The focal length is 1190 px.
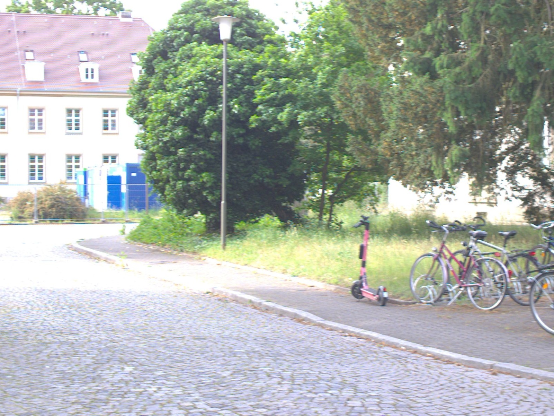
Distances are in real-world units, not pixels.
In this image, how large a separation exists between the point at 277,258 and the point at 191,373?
13798 millimetres

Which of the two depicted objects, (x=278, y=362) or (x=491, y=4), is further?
(x=491, y=4)

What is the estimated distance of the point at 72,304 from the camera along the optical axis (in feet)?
53.9

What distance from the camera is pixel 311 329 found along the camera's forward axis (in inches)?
548

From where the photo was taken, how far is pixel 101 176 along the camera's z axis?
7734 centimetres

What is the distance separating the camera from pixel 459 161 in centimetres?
2188

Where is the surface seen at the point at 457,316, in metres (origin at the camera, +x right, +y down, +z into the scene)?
(2.27, 1.35, 14.94)

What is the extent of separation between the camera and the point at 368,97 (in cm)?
2465

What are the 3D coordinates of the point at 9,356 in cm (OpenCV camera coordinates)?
(-251, 138, 1112)

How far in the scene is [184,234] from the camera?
32.6 meters

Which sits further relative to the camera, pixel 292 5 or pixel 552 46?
pixel 292 5

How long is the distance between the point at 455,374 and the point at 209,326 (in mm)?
4056

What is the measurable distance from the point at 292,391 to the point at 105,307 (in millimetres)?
7245

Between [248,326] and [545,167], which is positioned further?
[545,167]

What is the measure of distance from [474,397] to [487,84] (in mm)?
12745

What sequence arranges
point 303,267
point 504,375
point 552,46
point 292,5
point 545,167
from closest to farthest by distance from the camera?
point 504,375, point 552,46, point 303,267, point 545,167, point 292,5

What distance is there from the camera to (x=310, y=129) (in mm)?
29190

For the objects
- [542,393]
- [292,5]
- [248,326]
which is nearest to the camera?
[542,393]

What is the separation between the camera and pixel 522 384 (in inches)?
397

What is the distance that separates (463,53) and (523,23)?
5.30 feet

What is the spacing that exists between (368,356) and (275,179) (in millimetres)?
18682

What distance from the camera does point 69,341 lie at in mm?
12201

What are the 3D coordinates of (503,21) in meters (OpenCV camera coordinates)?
(4.05, -3.31, 21.21)
